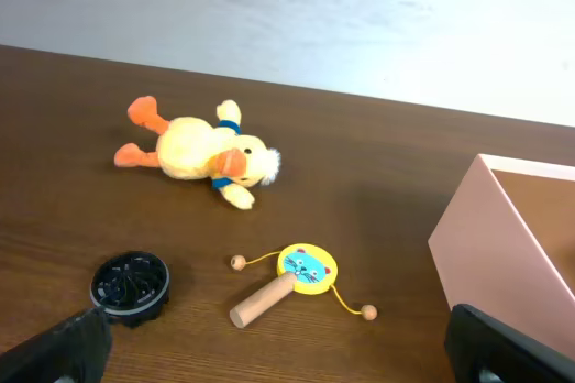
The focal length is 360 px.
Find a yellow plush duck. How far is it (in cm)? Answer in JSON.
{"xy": [197, 151], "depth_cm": 33.5}
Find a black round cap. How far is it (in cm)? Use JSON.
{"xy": [131, 285], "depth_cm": 24.2}
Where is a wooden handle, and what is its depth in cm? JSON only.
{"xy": [263, 301], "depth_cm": 25.5}
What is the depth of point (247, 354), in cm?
23.8
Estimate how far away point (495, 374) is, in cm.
7.6
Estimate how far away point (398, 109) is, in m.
0.577
